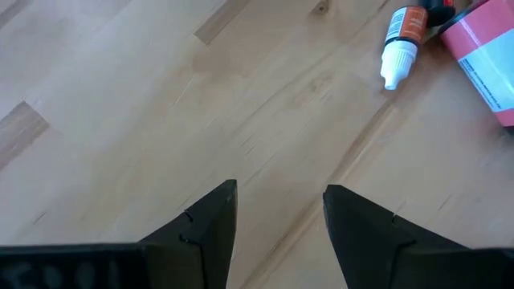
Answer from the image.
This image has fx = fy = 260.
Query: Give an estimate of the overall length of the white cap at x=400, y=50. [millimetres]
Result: 27 millimetres.
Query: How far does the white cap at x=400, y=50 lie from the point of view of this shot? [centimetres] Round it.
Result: 14 centimetres.
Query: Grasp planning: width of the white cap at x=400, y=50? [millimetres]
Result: 15 millimetres.
